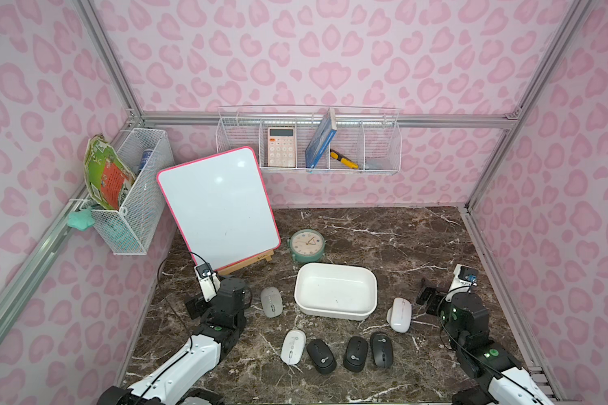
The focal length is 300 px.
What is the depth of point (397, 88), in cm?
91.9
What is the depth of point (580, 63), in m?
0.772
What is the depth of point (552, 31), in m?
0.800
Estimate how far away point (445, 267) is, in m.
1.050
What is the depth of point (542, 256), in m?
0.916
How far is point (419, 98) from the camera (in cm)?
94.3
